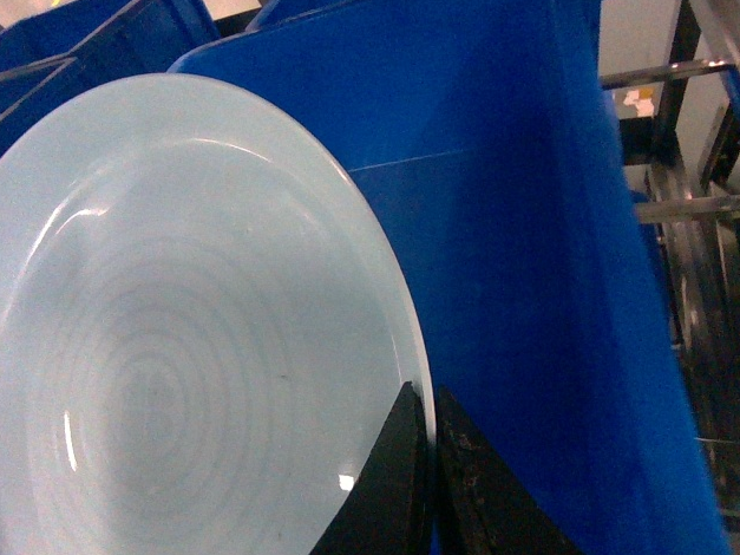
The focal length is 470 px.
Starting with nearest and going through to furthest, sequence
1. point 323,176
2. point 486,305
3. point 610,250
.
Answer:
point 323,176 < point 610,250 < point 486,305

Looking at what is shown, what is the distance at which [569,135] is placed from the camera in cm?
21.8

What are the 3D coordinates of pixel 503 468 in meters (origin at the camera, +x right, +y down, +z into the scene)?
(0.021, 0.030, 0.073)

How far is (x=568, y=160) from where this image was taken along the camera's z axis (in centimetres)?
20.8

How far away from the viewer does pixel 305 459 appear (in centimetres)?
10.7

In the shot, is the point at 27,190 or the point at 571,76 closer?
the point at 27,190

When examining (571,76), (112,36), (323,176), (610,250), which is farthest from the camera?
(112,36)

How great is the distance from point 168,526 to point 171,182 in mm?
95

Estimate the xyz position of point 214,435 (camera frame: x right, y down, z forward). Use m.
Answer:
(-0.041, 0.042, 0.126)

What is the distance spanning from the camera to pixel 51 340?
149 millimetres

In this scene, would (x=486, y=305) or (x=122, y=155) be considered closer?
(x=122, y=155)

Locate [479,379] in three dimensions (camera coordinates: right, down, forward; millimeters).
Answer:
(76, 71, 327)

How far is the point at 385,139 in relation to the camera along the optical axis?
47.5cm

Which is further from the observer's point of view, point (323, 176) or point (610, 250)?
point (610, 250)

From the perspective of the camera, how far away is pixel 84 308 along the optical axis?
0.485ft

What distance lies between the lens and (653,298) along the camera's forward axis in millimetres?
148

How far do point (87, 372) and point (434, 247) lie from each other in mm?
308

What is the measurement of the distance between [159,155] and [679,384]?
16.2cm

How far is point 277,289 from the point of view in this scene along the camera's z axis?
0.121 meters

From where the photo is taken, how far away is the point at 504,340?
1.109 feet

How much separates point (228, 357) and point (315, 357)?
0.031m

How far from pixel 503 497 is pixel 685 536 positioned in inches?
3.06

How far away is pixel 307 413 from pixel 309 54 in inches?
14.95
